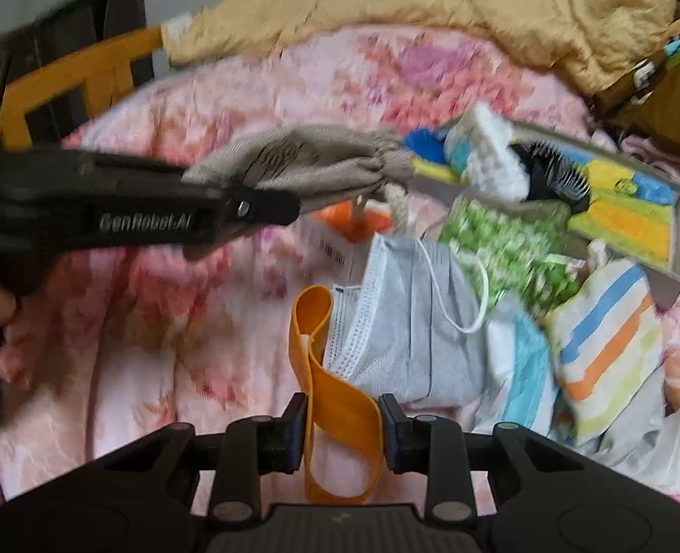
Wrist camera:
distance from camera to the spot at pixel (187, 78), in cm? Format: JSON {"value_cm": 52.8}
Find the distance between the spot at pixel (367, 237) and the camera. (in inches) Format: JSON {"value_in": 11.4}
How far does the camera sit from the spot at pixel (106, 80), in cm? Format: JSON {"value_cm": 53.3}
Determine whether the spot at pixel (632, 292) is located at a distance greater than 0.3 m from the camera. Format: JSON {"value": false}
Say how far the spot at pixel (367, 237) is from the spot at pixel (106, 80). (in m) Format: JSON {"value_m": 0.627}
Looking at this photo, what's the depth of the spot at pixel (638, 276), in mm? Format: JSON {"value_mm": 196}
